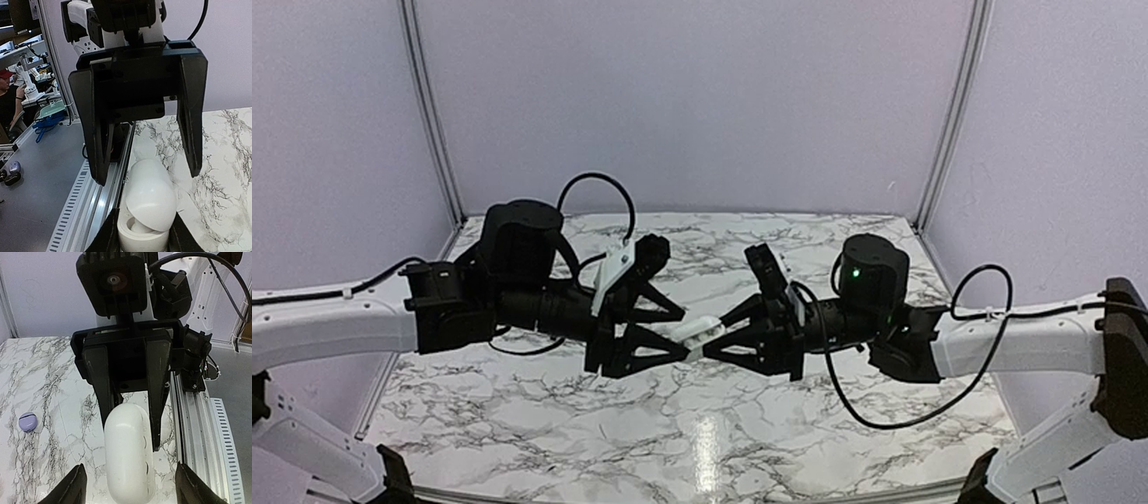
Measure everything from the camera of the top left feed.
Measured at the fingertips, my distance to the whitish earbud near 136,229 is 1.1 in.
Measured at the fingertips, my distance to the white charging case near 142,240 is 1.3 in.
